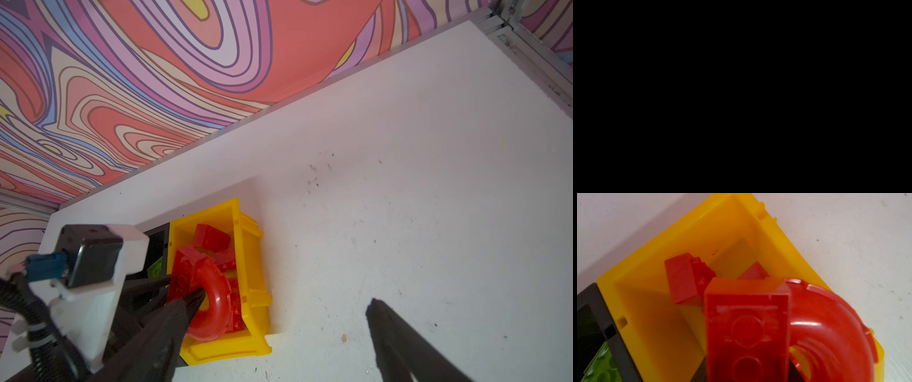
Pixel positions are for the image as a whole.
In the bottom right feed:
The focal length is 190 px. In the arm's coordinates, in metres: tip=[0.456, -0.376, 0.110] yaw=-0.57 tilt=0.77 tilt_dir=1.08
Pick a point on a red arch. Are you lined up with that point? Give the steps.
Red arch: at (833, 327)
Spot straight below the gripper: (745, 368)
Error right in the image ≈ 0.040 m
Error up in the image ≈ 0.019 m
Image right, in the arm's axes = (cos(yaw), sin(yaw)) = (cos(-0.57), sin(-0.57)) = (0.842, -0.540)
Image up, in the arm's axes = (-sin(yaw), cos(yaw)) = (0.540, 0.842)
Move = error right × image right + error up × image up = 0.040 × (0.842, -0.540) + 0.019 × (0.540, 0.842) = (0.044, -0.006) m
New position = tip + move = (0.456, -0.376) + (0.044, -0.006) = (0.500, -0.382) m
Length of the move = √(0.044² + (-0.006)²) = 0.044 m
Lined up (within 0.02 m)? 0.044 ≥ 0.02, so no
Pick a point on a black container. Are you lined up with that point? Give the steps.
Black container: at (625, 371)
Spot straight below the gripper: (745, 368)
Error right in the image ≈ -0.074 m
Error up in the image ≈ -0.005 m
Image right, in the arm's axes = (cos(yaw), sin(yaw)) = (cos(-0.57), sin(-0.57)) = (0.842, -0.540)
Image up, in the arm's axes = (-sin(yaw), cos(yaw)) = (0.540, 0.842)
Move = error right × image right + error up × image up = -0.074 × (0.842, -0.540) + (-0.005) × (0.540, 0.842) = (-0.065, 0.036) m
New position = tip + move = (0.456, -0.376) + (-0.065, 0.036) = (0.391, -0.340) m
Length of the move = √((-0.065)² + 0.036²) = 0.074 m
Lined up (within 0.02 m)? 0.074 ≥ 0.02, so no
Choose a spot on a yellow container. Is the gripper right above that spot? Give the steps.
Yellow container: at (669, 237)
Spot straight below the gripper: (745, 368)
Error right in the image ≈ -0.055 m
Error up in the image ≈ 0.074 m
Image right, in the arm's axes = (cos(yaw), sin(yaw)) = (cos(-0.57), sin(-0.57)) = (0.842, -0.540)
Image up, in the arm's axes = (-sin(yaw), cos(yaw)) = (0.540, 0.842)
Move = error right × image right + error up × image up = -0.055 × (0.842, -0.540) + 0.074 × (0.540, 0.842) = (-0.006, 0.092) m
New position = tip + move = (0.456, -0.376) + (-0.006, 0.092) = (0.450, -0.284) m
Length of the move = √((-0.006)² + 0.092²) = 0.092 m
Lined up (within 0.02 m)? 0.092 ≥ 0.02, so no
